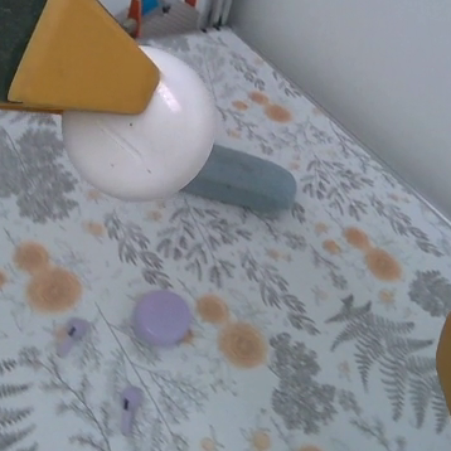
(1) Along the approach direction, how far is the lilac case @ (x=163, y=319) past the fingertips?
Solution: 246 mm
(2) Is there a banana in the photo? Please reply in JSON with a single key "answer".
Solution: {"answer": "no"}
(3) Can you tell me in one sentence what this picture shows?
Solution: A yellow gripper is in front of a glossy white rounded object, above a pale surface with a leaf and flower pattern where a grey-blue object and some small purple items are lying.
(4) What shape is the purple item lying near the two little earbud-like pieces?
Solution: It is round with smooth edges.
